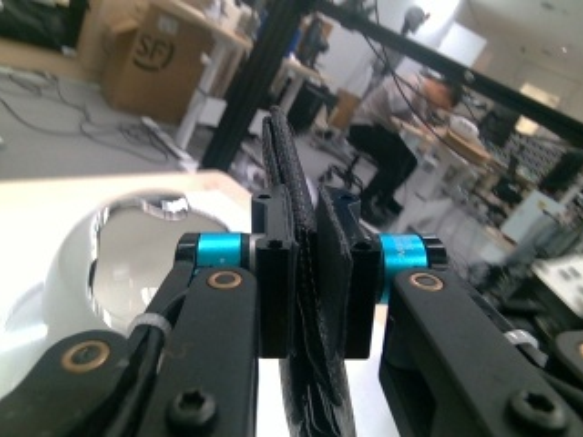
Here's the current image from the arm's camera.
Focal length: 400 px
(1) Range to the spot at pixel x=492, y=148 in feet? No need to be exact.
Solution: 8
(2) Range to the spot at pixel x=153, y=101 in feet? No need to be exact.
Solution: 8
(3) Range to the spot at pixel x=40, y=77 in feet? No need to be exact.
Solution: 7
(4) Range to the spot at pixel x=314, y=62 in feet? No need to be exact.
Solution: 11
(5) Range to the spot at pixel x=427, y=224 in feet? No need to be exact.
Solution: 10
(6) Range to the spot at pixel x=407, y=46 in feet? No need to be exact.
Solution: 3
